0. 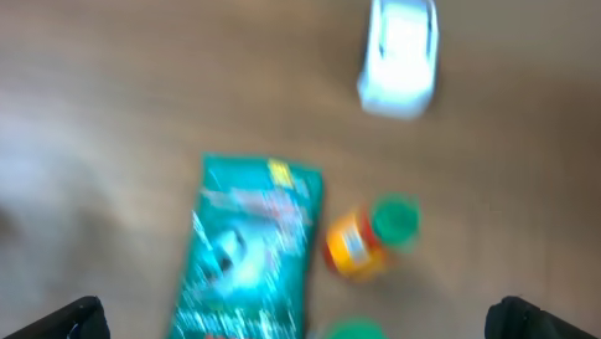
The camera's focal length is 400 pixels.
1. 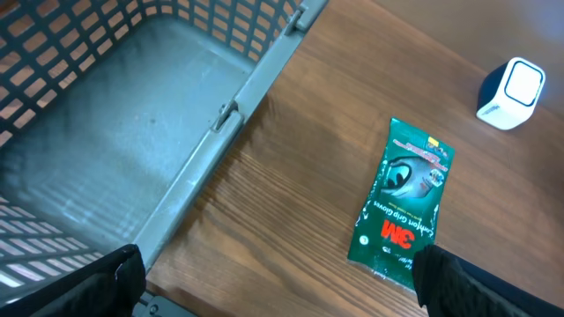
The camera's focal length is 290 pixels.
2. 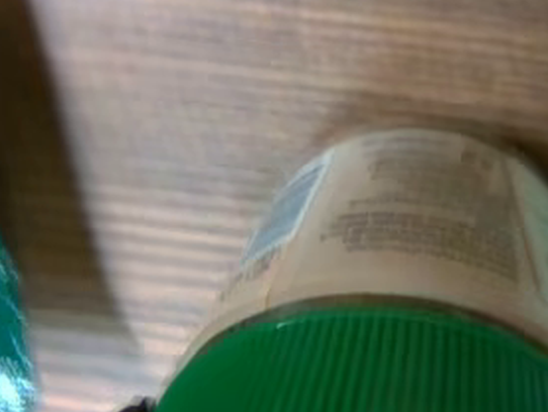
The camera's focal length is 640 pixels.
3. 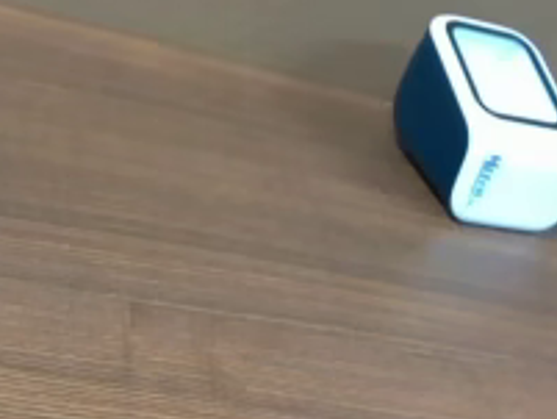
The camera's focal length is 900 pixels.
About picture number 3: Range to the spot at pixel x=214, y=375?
approximately 37.0 cm
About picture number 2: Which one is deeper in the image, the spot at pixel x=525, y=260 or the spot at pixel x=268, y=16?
the spot at pixel x=268, y=16
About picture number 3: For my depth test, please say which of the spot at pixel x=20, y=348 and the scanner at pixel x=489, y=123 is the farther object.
the scanner at pixel x=489, y=123
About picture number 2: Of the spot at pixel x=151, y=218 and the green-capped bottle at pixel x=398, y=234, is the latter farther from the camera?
no
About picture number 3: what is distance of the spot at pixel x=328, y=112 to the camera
approximately 62.4 cm
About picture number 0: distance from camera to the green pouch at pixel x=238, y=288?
approximately 41.0 cm
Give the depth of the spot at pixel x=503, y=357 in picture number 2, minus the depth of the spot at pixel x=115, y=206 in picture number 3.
-36.8 cm
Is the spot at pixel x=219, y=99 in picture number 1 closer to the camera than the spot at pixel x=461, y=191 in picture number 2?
no
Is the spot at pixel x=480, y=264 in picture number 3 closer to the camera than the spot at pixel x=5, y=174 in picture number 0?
no
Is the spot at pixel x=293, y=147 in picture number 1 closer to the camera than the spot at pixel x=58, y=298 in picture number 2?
no
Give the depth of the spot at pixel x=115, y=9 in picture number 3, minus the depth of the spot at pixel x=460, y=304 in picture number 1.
52.8 cm
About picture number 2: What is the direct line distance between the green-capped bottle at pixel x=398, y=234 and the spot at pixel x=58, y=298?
approximately 11.3 cm
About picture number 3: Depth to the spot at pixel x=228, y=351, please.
approximately 38.6 cm
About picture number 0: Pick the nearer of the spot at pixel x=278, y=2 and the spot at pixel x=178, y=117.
the spot at pixel x=178, y=117
